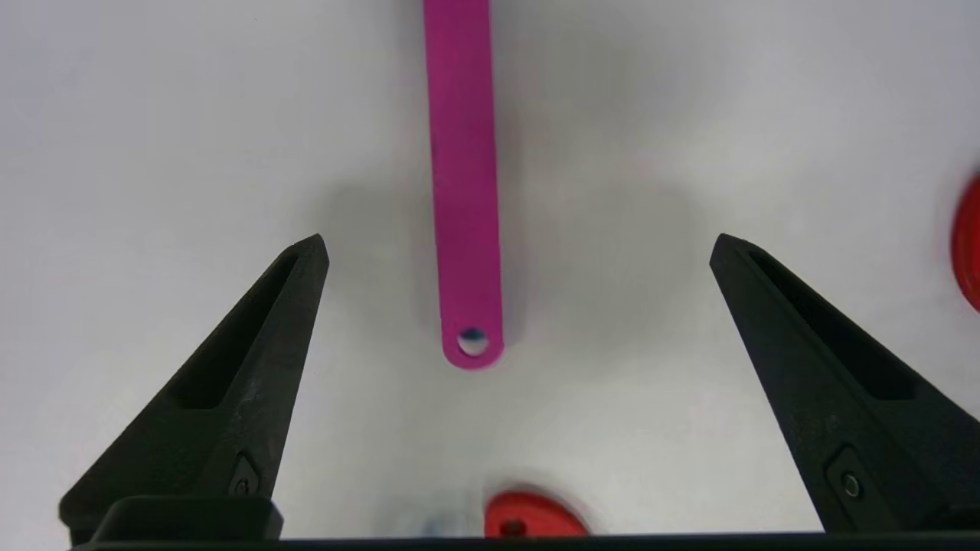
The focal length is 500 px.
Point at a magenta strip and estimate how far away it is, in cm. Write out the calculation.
Pixel: (463, 184)
Edge pixels: (432, 185), (497, 183)
Span in the image = sqrt((497 - 432)**2 + (185 - 183)**2) = 65 px
Physical span ~ 2.0 cm
Depth = focal length * physical span / span in the image = 500 * 2.0 / 65 = 15.4 cm
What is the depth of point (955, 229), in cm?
16.3
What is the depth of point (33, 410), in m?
0.176
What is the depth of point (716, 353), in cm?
16.9
